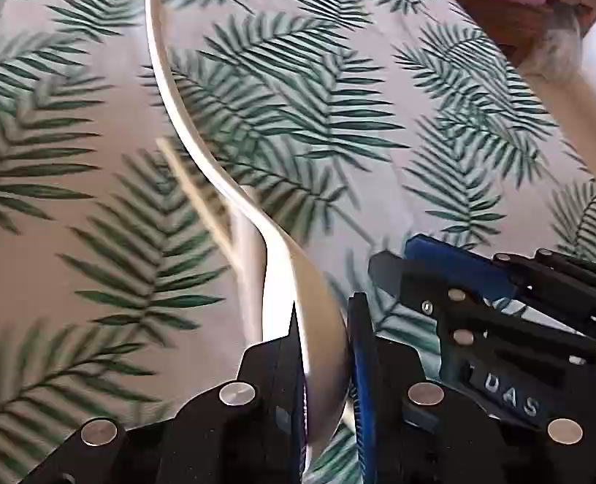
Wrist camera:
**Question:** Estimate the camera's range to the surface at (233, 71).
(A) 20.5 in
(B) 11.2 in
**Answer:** B

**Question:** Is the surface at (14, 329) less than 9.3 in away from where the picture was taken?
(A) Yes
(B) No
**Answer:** A

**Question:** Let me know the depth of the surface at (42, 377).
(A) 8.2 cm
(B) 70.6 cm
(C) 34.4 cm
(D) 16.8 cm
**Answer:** D

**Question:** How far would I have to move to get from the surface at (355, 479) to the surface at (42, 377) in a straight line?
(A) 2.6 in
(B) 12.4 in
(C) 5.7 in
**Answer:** C

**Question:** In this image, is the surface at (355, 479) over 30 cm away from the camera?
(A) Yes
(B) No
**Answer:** B

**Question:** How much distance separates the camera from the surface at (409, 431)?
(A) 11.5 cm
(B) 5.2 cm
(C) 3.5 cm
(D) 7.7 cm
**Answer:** D

